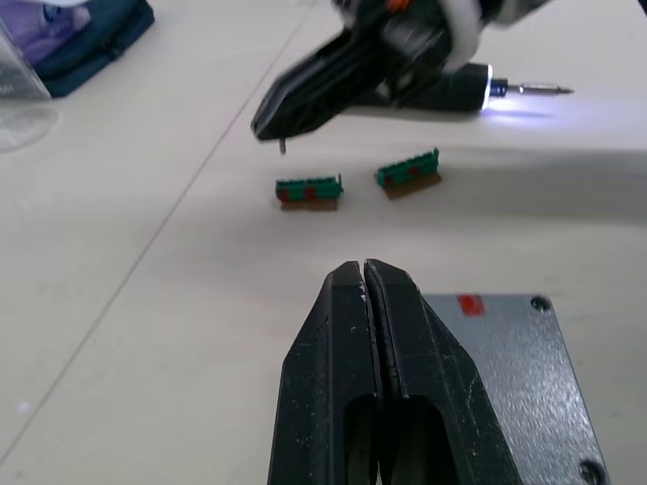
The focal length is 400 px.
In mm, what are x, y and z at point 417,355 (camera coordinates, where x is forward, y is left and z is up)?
(61, -14, -18)

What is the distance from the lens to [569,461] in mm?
122

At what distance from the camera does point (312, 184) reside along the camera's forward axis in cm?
26.3

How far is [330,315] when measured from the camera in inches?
2.73

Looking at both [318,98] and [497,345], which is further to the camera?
[318,98]

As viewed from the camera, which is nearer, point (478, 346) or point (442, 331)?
point (442, 331)

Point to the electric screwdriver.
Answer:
(453,93)

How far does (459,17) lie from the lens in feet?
0.57

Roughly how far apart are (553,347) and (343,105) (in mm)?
158

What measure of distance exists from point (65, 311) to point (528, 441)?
0.832 feet

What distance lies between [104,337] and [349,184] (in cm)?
18.0

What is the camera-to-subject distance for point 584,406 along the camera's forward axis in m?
0.13

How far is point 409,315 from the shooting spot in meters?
0.07

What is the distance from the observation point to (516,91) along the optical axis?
13.14 inches

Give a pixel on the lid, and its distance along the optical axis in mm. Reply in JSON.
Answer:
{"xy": [505, 375], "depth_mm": 142}

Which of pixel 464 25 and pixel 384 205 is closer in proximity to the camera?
pixel 464 25

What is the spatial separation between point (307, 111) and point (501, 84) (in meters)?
0.19

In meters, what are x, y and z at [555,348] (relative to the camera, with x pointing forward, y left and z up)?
(0.149, -0.088, -0.041)

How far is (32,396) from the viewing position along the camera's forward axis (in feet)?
0.68
